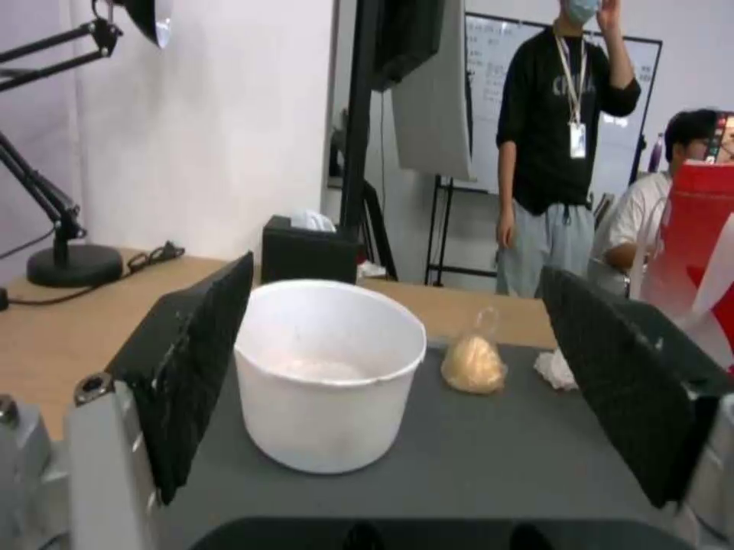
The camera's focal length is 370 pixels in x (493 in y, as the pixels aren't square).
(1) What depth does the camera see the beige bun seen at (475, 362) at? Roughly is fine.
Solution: 53 cm
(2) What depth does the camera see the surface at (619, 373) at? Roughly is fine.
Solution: 9 cm
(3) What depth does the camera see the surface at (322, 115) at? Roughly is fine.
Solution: 83 cm
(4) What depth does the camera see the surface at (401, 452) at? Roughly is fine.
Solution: 41 cm
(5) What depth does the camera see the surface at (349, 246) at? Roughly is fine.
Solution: 77 cm
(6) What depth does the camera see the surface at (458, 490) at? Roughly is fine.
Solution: 38 cm
